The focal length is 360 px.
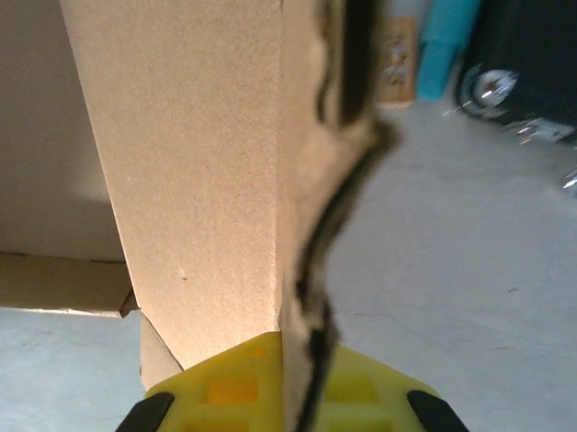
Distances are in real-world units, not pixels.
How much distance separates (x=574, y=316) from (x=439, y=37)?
0.782 feet

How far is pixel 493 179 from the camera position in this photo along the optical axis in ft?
0.906

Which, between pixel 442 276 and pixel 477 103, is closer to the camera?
pixel 477 103

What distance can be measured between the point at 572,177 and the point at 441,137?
3.85 inches

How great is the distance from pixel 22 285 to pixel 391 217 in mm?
296

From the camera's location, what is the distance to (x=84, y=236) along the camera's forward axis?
0.962 ft

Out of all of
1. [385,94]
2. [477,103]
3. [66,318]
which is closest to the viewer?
[477,103]

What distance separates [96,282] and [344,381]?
0.267 metres

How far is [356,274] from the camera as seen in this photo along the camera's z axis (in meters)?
0.290

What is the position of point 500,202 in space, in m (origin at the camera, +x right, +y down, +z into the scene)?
(0.163, -0.011, 0.278)

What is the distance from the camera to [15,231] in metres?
0.301

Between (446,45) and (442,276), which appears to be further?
(442,276)

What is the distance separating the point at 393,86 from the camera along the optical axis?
10.30 inches

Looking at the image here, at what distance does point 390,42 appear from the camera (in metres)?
0.257

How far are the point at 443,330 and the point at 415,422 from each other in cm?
26.5

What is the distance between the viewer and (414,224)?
0.283 metres

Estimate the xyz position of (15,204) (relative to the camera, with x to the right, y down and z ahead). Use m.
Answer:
(-0.229, -0.010, 0.296)

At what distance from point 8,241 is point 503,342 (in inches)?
16.53

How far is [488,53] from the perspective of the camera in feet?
0.710

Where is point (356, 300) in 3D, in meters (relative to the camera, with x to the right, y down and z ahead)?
(0.055, 0.068, 0.292)

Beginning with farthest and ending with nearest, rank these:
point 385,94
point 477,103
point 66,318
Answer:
point 66,318 > point 385,94 > point 477,103

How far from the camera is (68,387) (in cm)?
31.5

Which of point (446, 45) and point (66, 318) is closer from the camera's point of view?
point (446, 45)
